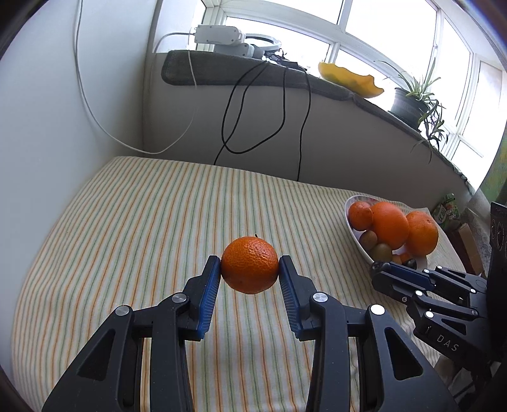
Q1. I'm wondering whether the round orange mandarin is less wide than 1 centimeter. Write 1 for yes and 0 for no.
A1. 0

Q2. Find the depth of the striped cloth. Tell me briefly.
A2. About 19.5 centimeters.

